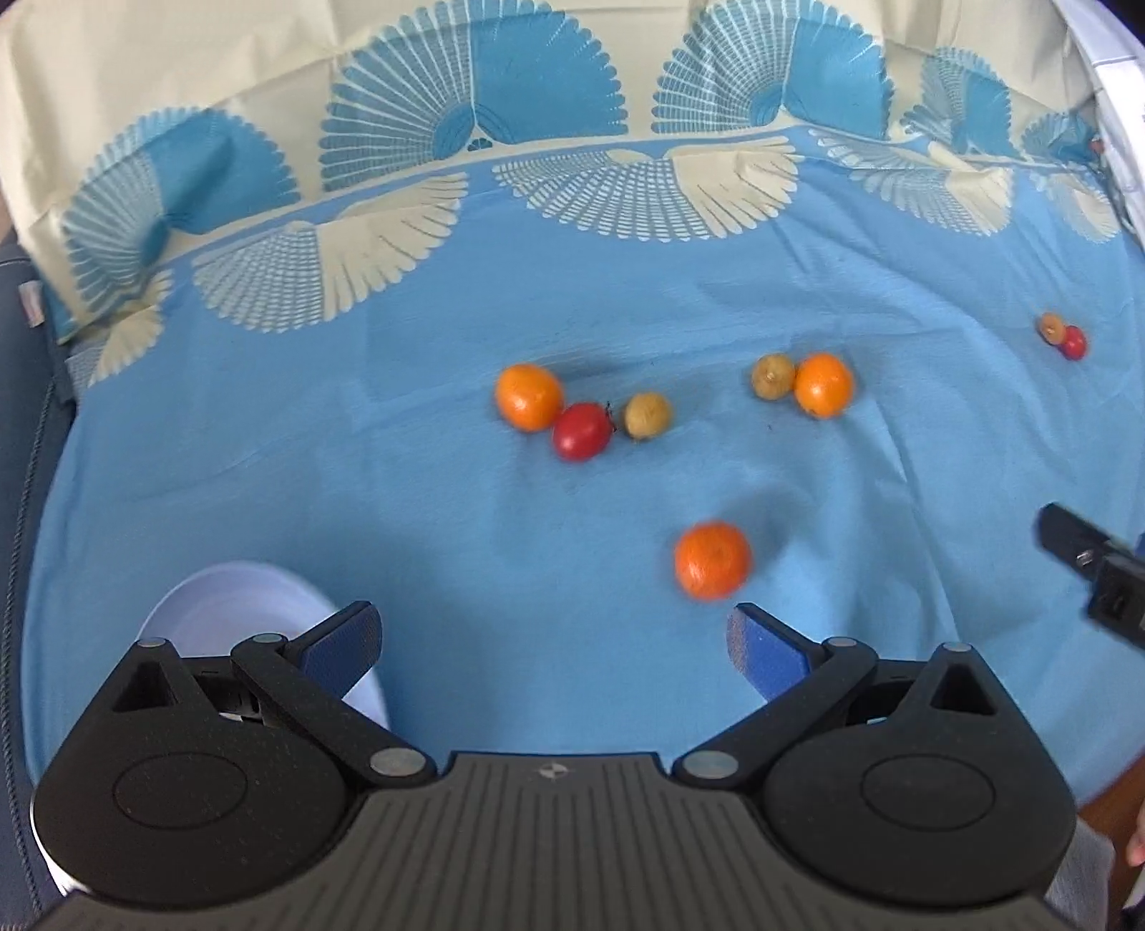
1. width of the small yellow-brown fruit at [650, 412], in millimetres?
About 27 millimetres, judging by the image.
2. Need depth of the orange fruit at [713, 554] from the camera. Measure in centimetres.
That's 23.9 centimetres.
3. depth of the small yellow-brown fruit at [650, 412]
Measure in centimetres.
Approximately 28.1 centimetres.
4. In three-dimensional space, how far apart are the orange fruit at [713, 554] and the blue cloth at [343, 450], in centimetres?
I'd say 22.2 centimetres.
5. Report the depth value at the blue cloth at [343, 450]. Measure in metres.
The camera is 0.308 metres from the blue cloth at [343, 450].
